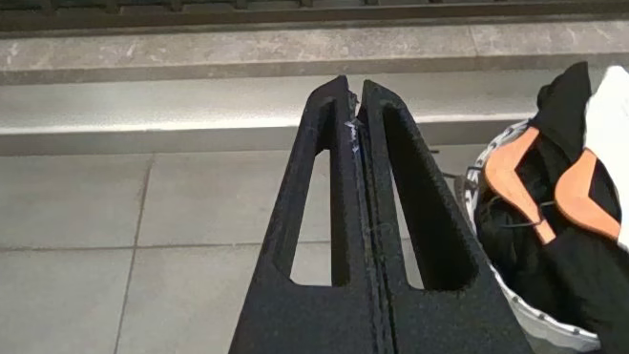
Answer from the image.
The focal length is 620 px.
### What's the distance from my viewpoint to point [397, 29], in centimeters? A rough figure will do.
121

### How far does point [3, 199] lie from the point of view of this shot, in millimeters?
1316

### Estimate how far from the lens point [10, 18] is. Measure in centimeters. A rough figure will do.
117

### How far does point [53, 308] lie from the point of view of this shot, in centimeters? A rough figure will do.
117

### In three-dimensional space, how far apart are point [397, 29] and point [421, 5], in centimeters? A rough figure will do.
7

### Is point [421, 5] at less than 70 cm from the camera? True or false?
false

